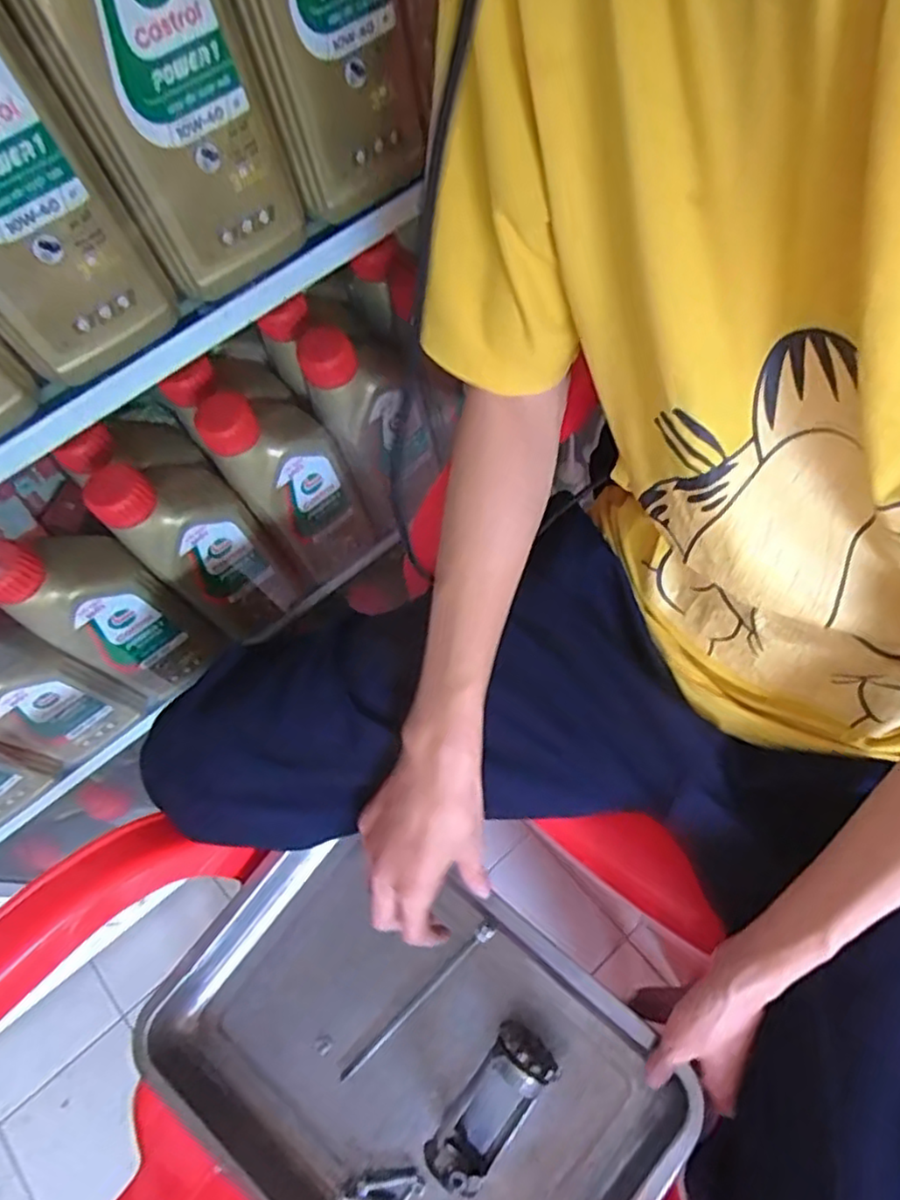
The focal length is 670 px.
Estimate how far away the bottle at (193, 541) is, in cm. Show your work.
Endpoints: (110, 462), (274, 626)
True span: about 20.8 cm
Span in the image = sqrt((274 - 110)^2 + (626 - 462)^2) = 232 px
Depth = focal length * true span / span in the image = 670 * 20.8 / 232 = 60.1 cm
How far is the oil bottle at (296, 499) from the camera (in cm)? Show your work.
Endpoints: (216, 389), (358, 563)
True span: about 20.9 cm
Span in the image = sqrt((358 - 216)^2 + (563 - 389)^2) = 225 px
Depth = focal length * true span / span in the image = 670 * 20.9 / 225 = 62.2 cm
